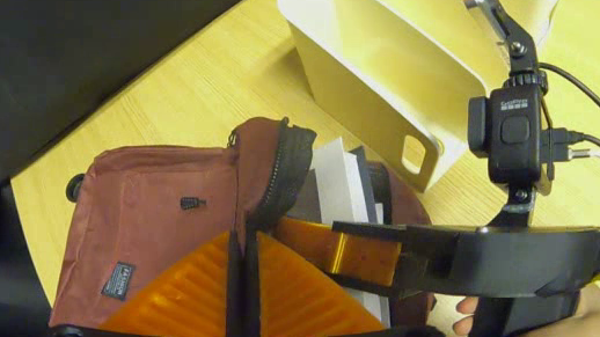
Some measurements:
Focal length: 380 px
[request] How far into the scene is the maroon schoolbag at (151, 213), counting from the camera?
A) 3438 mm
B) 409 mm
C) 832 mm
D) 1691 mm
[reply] B
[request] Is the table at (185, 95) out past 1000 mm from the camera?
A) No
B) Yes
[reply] A
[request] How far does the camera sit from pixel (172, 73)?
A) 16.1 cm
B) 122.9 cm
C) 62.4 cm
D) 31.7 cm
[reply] C
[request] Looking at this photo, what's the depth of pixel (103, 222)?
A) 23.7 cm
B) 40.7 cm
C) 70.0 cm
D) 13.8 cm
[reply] B
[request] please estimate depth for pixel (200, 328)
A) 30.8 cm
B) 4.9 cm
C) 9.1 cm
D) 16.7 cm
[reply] C
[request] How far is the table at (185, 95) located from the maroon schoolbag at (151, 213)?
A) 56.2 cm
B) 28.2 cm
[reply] B
